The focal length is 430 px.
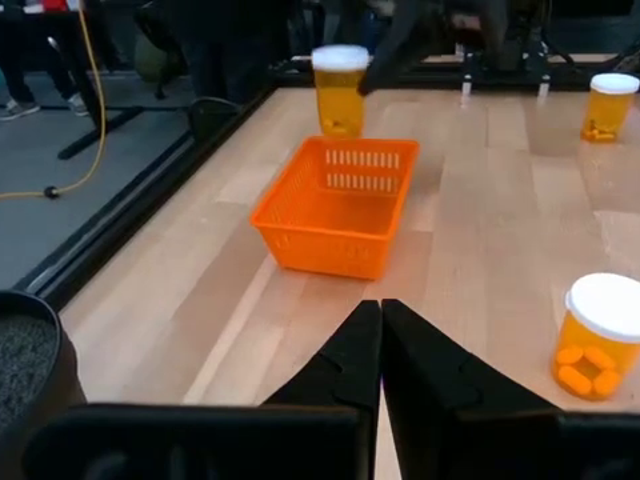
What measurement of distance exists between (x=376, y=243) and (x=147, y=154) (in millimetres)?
2433

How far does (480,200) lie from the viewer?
1.384ft

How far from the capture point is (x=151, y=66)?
3181mm

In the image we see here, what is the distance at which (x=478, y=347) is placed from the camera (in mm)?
289

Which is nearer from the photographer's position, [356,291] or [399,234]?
[356,291]

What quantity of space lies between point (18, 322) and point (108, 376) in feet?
0.284

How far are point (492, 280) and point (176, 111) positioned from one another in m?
2.974

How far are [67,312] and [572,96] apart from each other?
0.661 metres

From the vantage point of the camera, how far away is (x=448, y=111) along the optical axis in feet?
1.949

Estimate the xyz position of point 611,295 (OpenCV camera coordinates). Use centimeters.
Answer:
(16.2, 3.1, 23.4)

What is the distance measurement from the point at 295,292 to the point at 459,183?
22.0 cm

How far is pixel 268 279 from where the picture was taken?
1.183 ft

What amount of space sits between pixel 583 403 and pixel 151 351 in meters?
0.285

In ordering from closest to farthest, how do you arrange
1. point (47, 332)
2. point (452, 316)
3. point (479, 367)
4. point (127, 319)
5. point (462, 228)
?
1. point (479, 367)
2. point (47, 332)
3. point (452, 316)
4. point (127, 319)
5. point (462, 228)

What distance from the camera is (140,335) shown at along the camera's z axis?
0.325 meters

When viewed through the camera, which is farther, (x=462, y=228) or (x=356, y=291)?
(x=462, y=228)

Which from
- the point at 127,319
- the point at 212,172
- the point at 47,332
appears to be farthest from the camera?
the point at 212,172

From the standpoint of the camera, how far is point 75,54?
235.4cm

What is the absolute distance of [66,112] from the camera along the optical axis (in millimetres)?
3101

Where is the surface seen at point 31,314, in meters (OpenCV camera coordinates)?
(-0.153, 0.039, 0.229)

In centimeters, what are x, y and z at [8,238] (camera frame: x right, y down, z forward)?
(-137.9, -0.9, 192.1)

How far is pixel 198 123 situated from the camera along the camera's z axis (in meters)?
0.618
